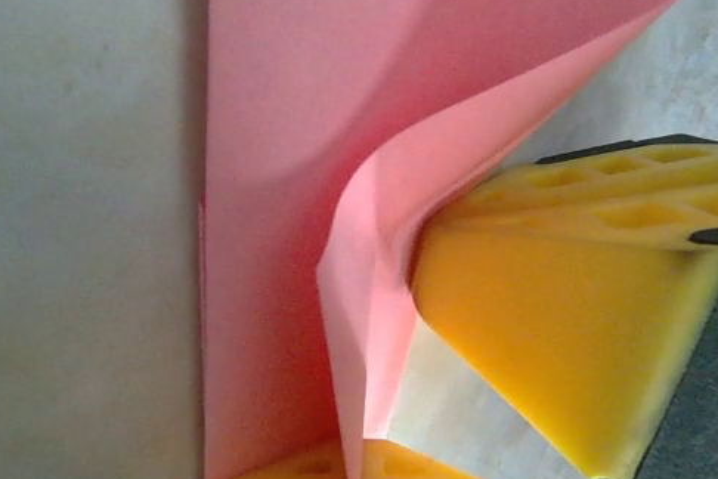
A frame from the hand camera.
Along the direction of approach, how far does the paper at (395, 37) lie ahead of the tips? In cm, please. The approach depth from the fingertips to the paper at (395, 37) is about 0.8 cm.
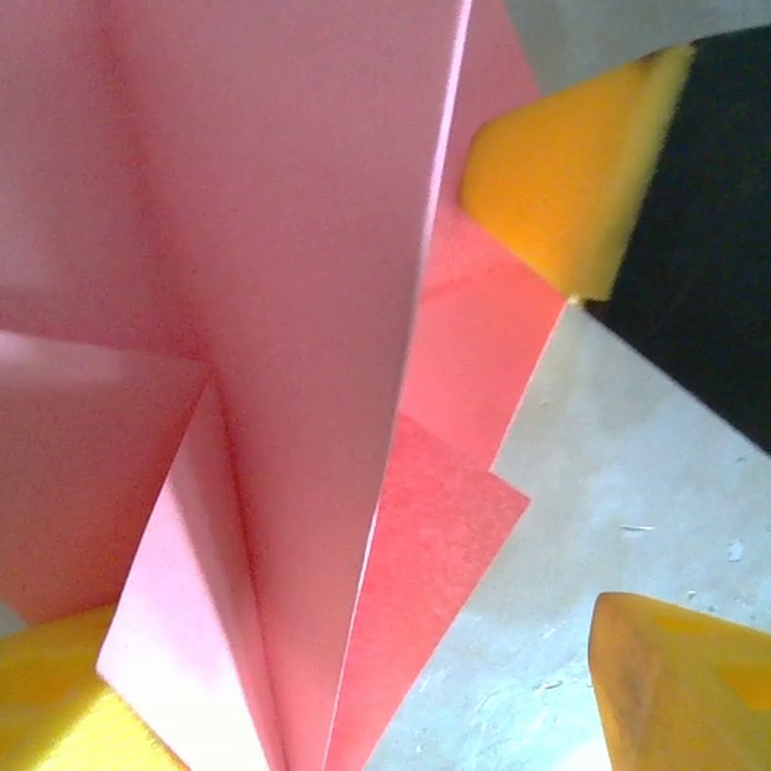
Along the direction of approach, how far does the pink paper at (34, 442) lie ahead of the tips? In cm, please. The approach depth from the fingertips to the pink paper at (34, 442) is about 0.9 cm.
